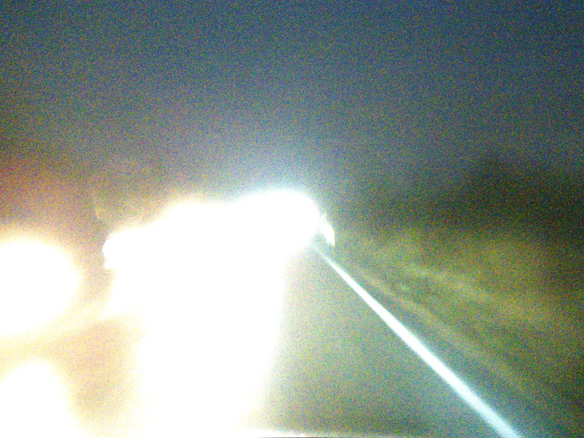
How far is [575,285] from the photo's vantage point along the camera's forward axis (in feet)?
36.6

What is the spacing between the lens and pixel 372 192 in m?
37.4

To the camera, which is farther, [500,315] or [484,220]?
[484,220]

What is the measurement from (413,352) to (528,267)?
7628 millimetres

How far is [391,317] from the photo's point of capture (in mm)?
9253

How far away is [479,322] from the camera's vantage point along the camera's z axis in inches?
358

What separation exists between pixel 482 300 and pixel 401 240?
1441 cm

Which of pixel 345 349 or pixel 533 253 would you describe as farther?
pixel 533 253

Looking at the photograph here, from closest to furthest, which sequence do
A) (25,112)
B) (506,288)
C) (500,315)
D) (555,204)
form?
1. (500,315)
2. (555,204)
3. (506,288)
4. (25,112)

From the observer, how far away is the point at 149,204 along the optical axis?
38259 millimetres

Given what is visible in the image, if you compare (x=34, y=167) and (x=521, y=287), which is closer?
(x=521, y=287)

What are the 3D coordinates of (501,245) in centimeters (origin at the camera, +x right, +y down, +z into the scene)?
(516, 62, 1440)

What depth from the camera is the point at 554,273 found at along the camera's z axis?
1201 cm

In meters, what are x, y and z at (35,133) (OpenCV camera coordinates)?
(-9.67, -3.06, 22.39)

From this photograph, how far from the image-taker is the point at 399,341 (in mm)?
7278

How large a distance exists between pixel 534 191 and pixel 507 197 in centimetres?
112

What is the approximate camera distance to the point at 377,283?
1434 centimetres

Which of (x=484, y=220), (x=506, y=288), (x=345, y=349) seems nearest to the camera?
(x=345, y=349)

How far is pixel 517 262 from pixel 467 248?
3.23 meters

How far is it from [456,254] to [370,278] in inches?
180

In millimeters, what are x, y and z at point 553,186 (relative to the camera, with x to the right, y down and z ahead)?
(5772, -680, 12885)

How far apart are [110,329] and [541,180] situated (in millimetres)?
10026

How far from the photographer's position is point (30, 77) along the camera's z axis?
69.2 feet
